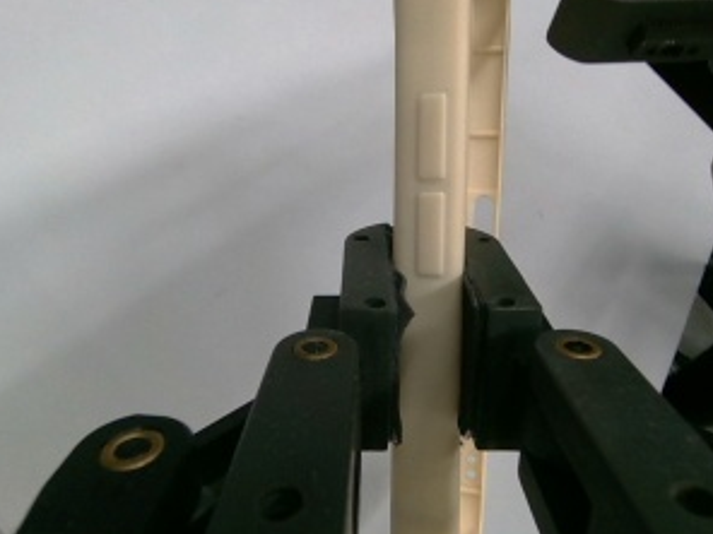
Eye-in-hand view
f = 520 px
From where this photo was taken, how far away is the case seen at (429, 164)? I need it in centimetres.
8.7 centimetres
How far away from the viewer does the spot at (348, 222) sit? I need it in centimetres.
24.9 centimetres
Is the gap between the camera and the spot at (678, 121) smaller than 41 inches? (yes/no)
yes
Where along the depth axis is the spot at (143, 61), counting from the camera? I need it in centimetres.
23.9 centimetres
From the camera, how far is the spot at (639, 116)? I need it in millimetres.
426 millimetres
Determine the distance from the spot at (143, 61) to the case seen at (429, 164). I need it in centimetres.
20.0 centimetres
